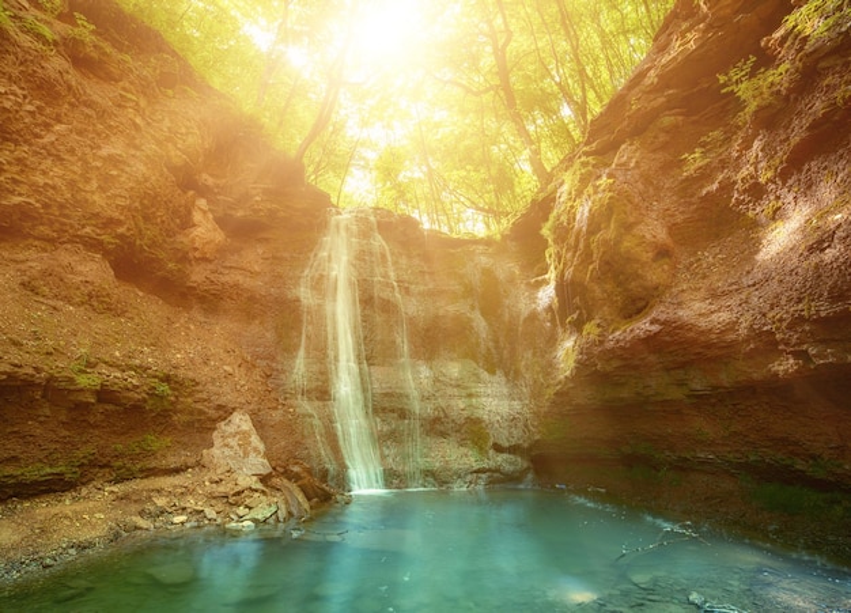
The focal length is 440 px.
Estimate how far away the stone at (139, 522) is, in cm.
686.7
